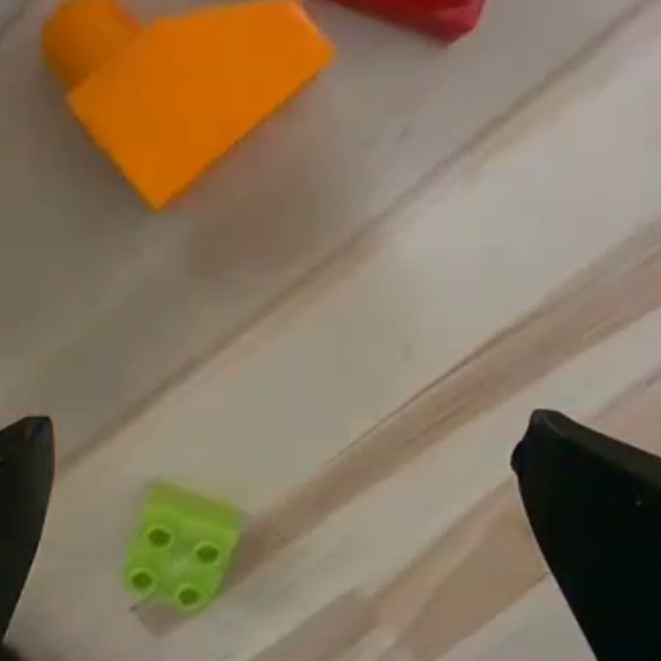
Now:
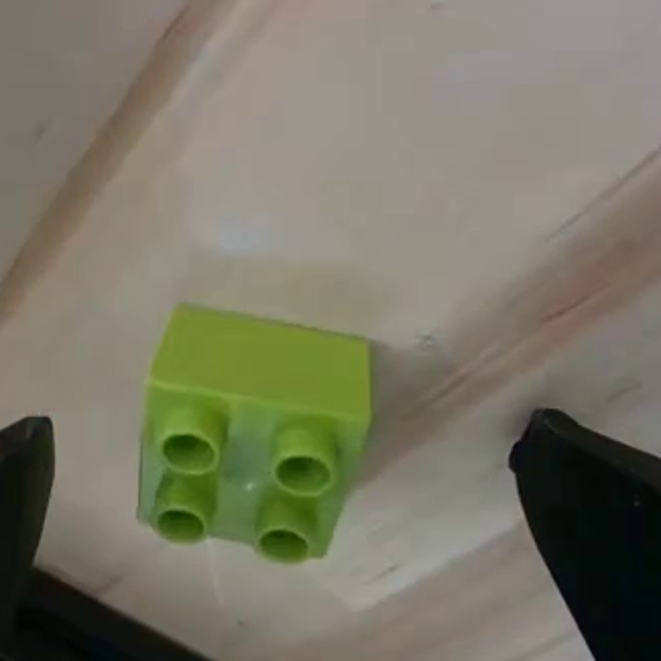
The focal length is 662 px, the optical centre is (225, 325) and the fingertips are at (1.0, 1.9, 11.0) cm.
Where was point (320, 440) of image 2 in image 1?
[217, 539]
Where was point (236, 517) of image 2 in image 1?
[170, 580]
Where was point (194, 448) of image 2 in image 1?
[161, 537]
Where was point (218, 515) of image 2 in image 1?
[162, 577]
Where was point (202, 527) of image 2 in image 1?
[152, 583]
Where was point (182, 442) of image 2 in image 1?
[157, 533]
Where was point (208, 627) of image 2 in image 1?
out of view
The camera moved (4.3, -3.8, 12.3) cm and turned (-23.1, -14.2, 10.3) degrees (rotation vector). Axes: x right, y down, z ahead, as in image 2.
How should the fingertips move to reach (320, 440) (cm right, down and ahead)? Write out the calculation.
In image 1: (217, 539)
Lens distortion: small
Without the rotation = (217, 539) rotated by (23.1, 14.2, -10.3) degrees = (396, 250)
Parallax in y = 250 − 440 = -190 px
Pixels from centre = 250 − 325 = -75 px
Depth = (focal length × move down − pixels from centre × move ahead) ÷ parallax = (662 × (-3.8) − (-75) × 12.3) ÷ (-190) = (-2515.6 − (-922.5)) ÷ (-190) = -1593.1 ÷ (-190) = 8.4 cm
Right of the camera = (x − centre x) × depth ÷ focal length = (320 − 225) × 8.4 ÷ 662 = 1.2 cm
Down from the camera = (y − centre y) × depth ÷ focal length = (440 − 325) × 8.4 ÷ 662 = 1.5 cm
Offset = (right, down, depth) − fingertips = (1.2, 1.5, 8.4) − (1.0, 1.9, 11.0) = (0.2, -0.4, -2.6) cm
Is that point where the fingertips would close? maybe
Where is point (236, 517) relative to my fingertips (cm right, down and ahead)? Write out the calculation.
In image 1: (170, 580)
Lens distortion: small
Without the rotation = (170, 580) rotated by (23.1, 14.2, -10.3) degrees = (356, 294)
Parallax in y = 294 − 517 = -223 px
Pixels from centre = 294 − 325 = -31 px
Depth = (focal length × move down − pixels from centre × move ahead) ÷ parallax = (662 × (-3.8) − (-31) × 12.3) ÷ (-223) = (-2515.6 − (-381.3)) ÷ (-223) = -2134.3 ÷ (-223) = 9.6 cm
Right of the camera = (x − centre x) × depth ÷ focal length = (236 − 225) × 9.6 ÷ 662 = 0.2 cm
Down from the camera = (y − centre y) × depth ÷ focal length = (517 − 325) × 9.6 ÷ 662 = 2.8 cm
Offset = (right, down, depth) − fingertips = (0.2, 2.8, 9.6) − (1.0, 1.9, 11.0) = (-0.8, 0.9, -1.4) cm
Is that point where the fingertips would close? yes
